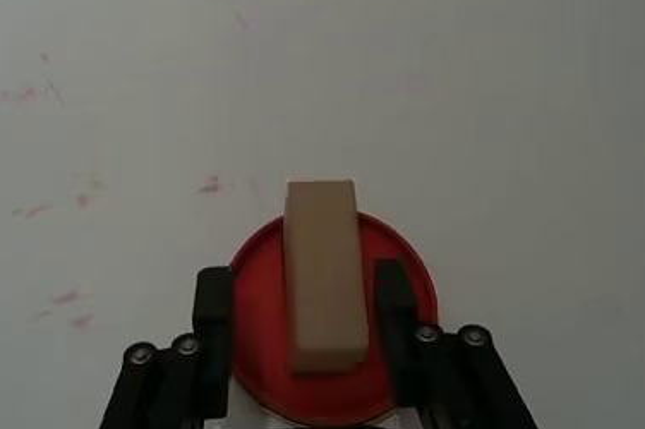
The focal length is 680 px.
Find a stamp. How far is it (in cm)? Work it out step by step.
Location: (321, 275)
Edges: (287, 279), (363, 273)
Size in the image = sqrt((363 - 287)**2 + (279 - 273)**2) = 76 px
Physical size ~ 1.9 cm
Depth = focal length * physical size / size in the image = 680 * 1.9 / 76 = 17.0 cm
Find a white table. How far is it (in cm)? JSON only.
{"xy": [561, 47], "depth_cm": 26.7}
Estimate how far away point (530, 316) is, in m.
0.22
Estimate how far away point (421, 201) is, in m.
0.24
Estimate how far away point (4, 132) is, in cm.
25.0
